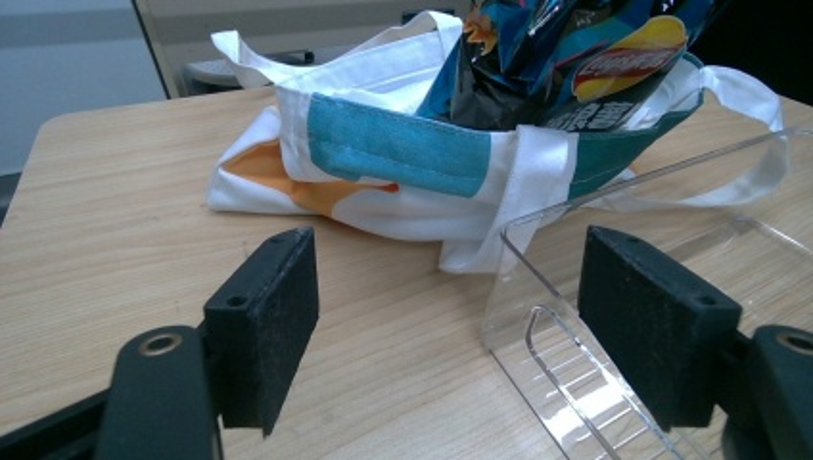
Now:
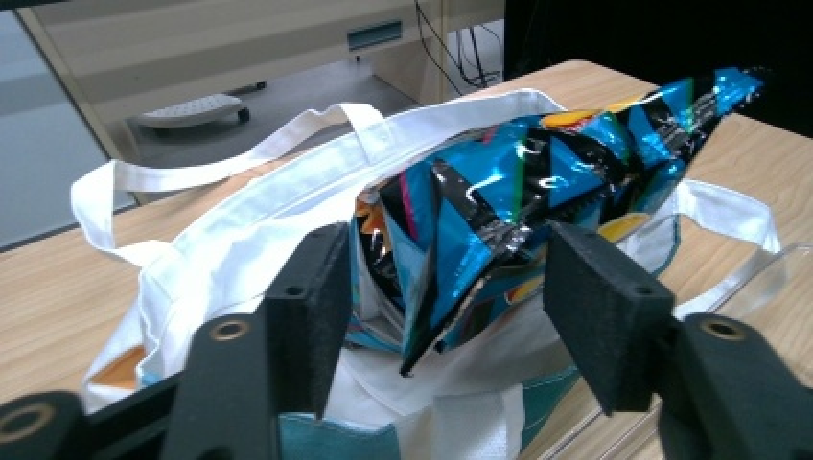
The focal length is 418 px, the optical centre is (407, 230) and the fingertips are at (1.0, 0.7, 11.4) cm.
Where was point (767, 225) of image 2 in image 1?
[775, 110]
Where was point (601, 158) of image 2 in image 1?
out of view
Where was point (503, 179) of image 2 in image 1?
out of view
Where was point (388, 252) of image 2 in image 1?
[487, 48]
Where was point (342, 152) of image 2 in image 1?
[424, 47]
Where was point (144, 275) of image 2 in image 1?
[280, 85]
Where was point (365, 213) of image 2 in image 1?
[471, 29]
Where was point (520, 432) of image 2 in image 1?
[571, 178]
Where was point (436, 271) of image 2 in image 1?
[531, 23]
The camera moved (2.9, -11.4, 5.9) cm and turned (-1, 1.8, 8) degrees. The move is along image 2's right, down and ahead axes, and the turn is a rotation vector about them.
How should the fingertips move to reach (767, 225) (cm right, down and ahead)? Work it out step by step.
Match in image 1: (775, 110)
Lens distortion: small
With the camera's turn undone = (775, 110) rotated by (1, -1.8, -8) degrees = (734, 57)
Parallax in y = 57 − 225 = -168 px
Pixels from centre = 57 − 230 = -173 px
Depth = (focal length × move down − pixels from centre × move ahead) ÷ parallax = (418 × (-11.4) − (-173) × 5.9) ÷ (-168) = (-4765.2 − (-1020.7)) ÷ (-168) = -3744.5 ÷ (-168) = 22.3 cm
Right of the camera ≈ 19.5 cm
Down from the camera ≈ -0.3 cm
Offset = (right, down, depth) − fingertips = (19.5, -0.3, 22.3) − (1.0, 0.7, 11.4) = (18.5, -1.0, 10.9) cm
If I closed now, would that point be between the fingertips? no
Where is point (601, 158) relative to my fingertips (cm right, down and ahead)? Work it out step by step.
Match in image 1: out of view, so can't triangulate
Depth by eye ≈ 13.2 cm
Right of the camera = (x − centre x) × depth ÷ focal length = (601 − 407) × 13.2 ÷ 418 = 6.1 cm
Down from the camera = (y − centre y) × depth ÷ focal length = (158 − 230) × 13.2 ÷ 418 = -2.3 cm
Offset = (right, down, depth) − fingertips = (6.1, -2.3, 13.2) − (1.0, 0.7, 11.4) = (5.1, -3.0, 1.8) cm
If I closed now, would that point be between the fingertips? no
